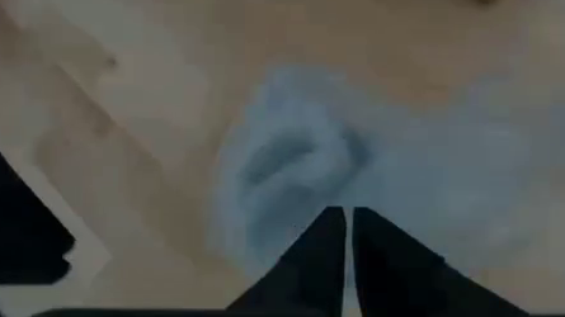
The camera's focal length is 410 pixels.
I'd like the distance from the camera to the spot at pixel (83, 282).
[A] 14.9 inches
[B] 3.7 inches
[C] 7.5 inches
[D] 1.9 inches
Answer: A
Ranking the spot at pixel (150, 283) and the spot at pixel (406, 157) by distance from the camera, which comes out farther?
[A] the spot at pixel (406, 157)
[B] the spot at pixel (150, 283)
Answer: B
Which is closer to where the photo was taken from, the spot at pixel (279, 313) or the spot at pixel (177, 45)?
[A] the spot at pixel (177, 45)
[B] the spot at pixel (279, 313)
Answer: B
Now find how far the spot at pixel (231, 140) is from the spot at pixel (406, 157).
[A] 8.3 inches
[B] 3.7 inches
[C] 5.6 inches
[D] 2.5 inches
Answer: C
